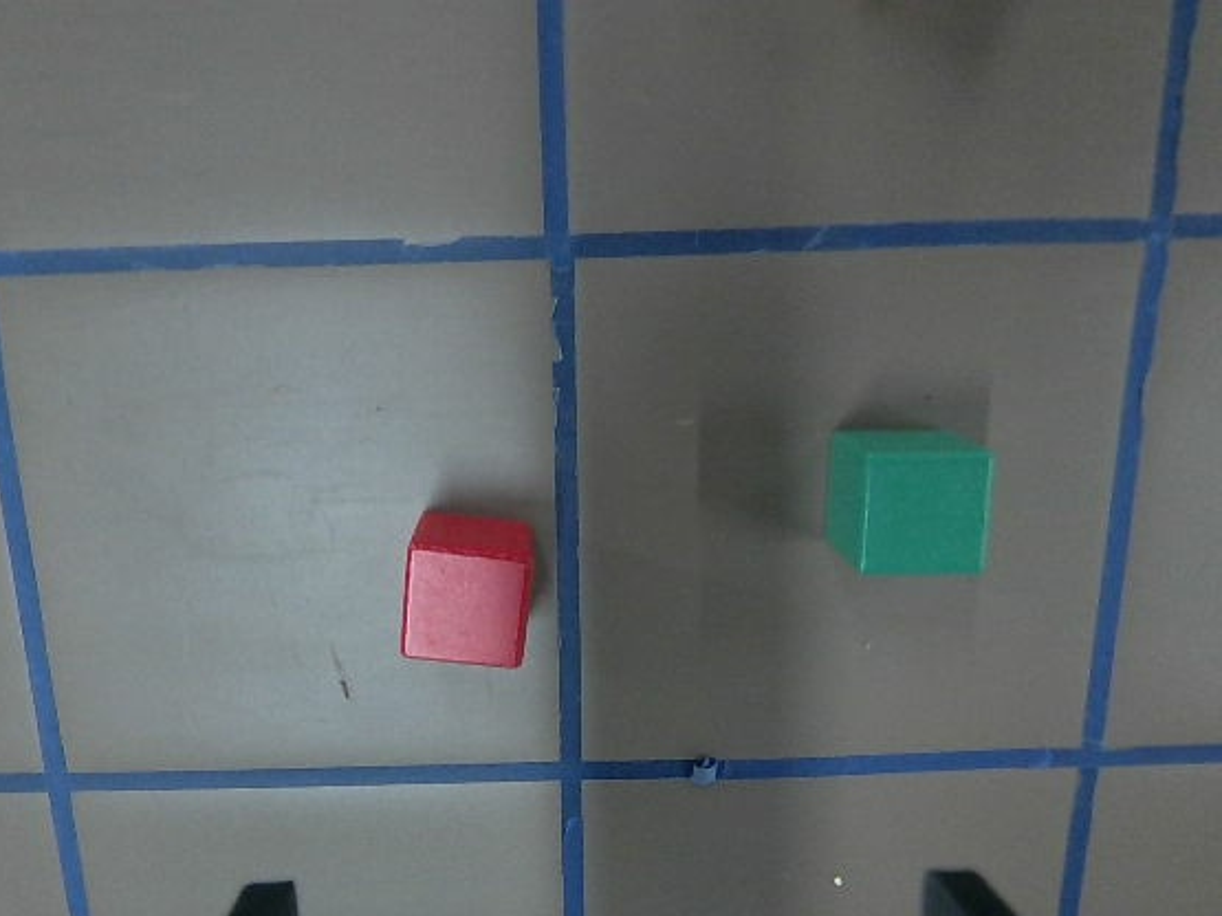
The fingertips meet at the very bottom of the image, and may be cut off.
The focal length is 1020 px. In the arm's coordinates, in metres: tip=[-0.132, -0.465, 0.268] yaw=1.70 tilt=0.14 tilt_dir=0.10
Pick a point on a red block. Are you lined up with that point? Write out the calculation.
Red block: at (470, 566)
Going straight down, the gripper lands at: (558, 497)
Gap right in the image: about -0.035 m
Gap up in the image: about -0.016 m
Image right, in the arm's axes = (cos(yaw), sin(yaw)) = (cos(1.70), sin(1.70)) = (-0.129, 0.992)
Image up, in the arm's axes = (-sin(yaw), cos(yaw)) = (-0.992, -0.129)
Move = gap right * image right + gap up * image up = -0.035 * (-0.129, 0.992) + (-0.016) * (-0.992, -0.129) = (0.020, -0.033) m
New position = tip + move = (-0.132, -0.465) + (0.020, -0.033) = (-0.112, -0.498) m
Length of the move = sqrt(0.020^2 + (-0.033)^2) = 0.039 m
Lined up (within 0.02 m)? 0.039 >= 0.02, so no
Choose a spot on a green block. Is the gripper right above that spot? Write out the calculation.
Green block: at (910, 489)
Going straight down, the gripper lands at: (558, 497)
Gap right in the image: about 0.133 m
Gap up in the image: about 0.012 m
Image right, in the arm's axes = (cos(yaw), sin(yaw)) = (cos(1.70), sin(1.70)) = (-0.129, 0.992)
Image up, in the arm's axes = (-sin(yaw), cos(yaw)) = (-0.992, -0.129)
Move = gap right * image right + gap up * image up = 0.133 * (-0.129, 0.992) + 0.012 * (-0.992, -0.129) = (-0.029, 0.130) m
New position = tip + move = (-0.132, -0.465) + (-0.029, 0.130) = (-0.161, -0.335) m
Length of the move = sqrt((-0.029)^2 + 0.130^2) = 0.133 m
Lined up (within 0.02 m)? 0.133 >= 0.02, so no
